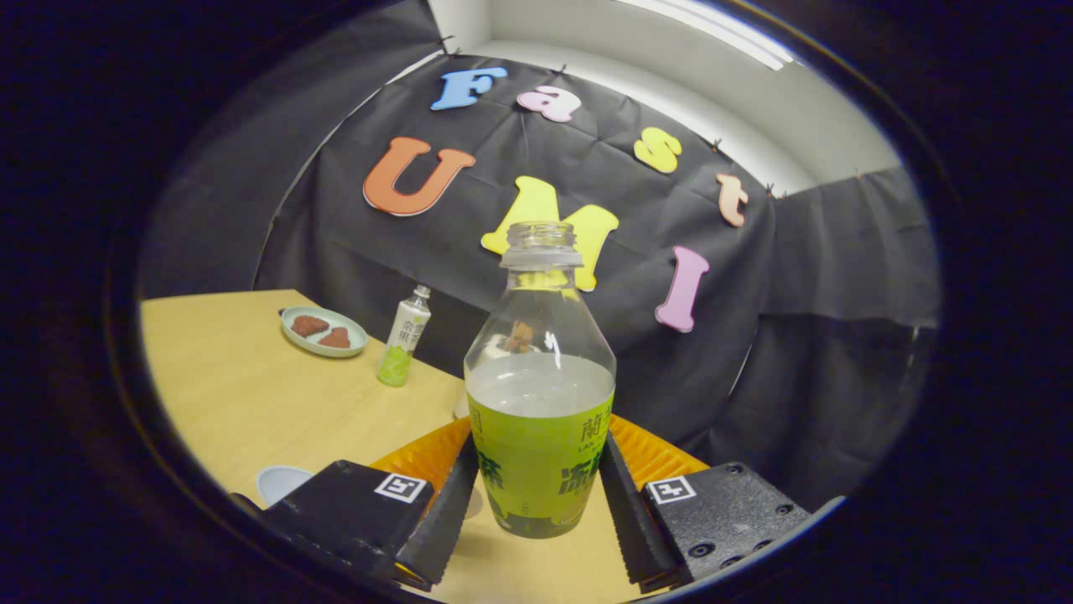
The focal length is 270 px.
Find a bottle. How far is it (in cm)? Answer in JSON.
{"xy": [538, 366], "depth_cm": 8.8}
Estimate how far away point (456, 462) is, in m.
0.09
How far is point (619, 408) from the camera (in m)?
0.80
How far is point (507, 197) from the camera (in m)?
0.72
